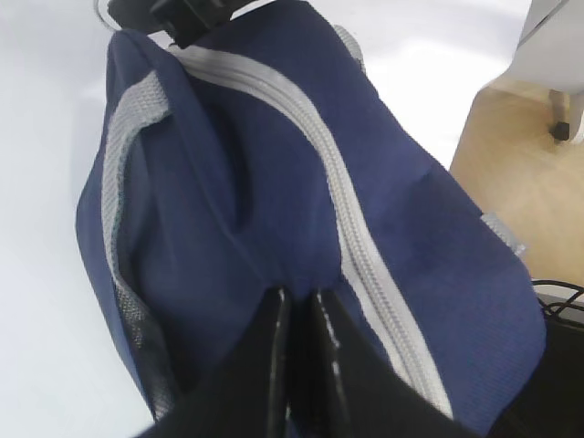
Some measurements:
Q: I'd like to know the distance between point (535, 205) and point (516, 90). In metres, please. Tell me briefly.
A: Between point (535, 205) and point (516, 90), the distance is 0.332 m.
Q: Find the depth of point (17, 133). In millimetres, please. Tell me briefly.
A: The distance from the camera to point (17, 133) is 379 mm.
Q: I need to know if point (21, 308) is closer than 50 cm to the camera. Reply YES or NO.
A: YES
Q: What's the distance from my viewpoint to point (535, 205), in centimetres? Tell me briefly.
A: Point (535, 205) has a depth from the camera of 119.6 cm.
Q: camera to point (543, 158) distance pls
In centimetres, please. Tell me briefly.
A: Seen from the camera, point (543, 158) lies at a depth of 123.1 cm.
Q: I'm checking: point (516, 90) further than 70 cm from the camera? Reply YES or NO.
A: YES
